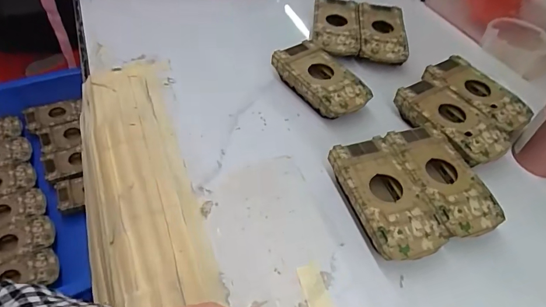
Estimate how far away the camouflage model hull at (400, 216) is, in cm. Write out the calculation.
Edge pixels: (353, 144), (421, 257)
Actual size ≈ 9.7 cm
Apparent size = √((421 − 353)² + (257 − 144)²) = 132 px
Focal length ≈ 390 px
Distance from the camera = focal length × actual size / apparent size = 390 × 9.7 / 132 = 28.7 cm
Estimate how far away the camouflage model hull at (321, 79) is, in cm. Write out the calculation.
Edge pixels: (286, 48), (355, 111)
Actual size ≈ 8.9 cm
Apparent size = √((355 − 286)² + (111 − 48)²) = 93 px
Distance from the camera = focal length × actual size / apparent size = 390 × 8.9 / 93 = 37.3 cm
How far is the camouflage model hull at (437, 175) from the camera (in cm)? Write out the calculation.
Edge pixels: (411, 129), (484, 233)
Actual size ≈ 9.9 cm
Apparent size = √((484 − 411)² + (233 − 129)²) = 127 px
Distance from the camera = focal length × actual size / apparent size = 390 × 9.9 / 127 = 30.4 cm
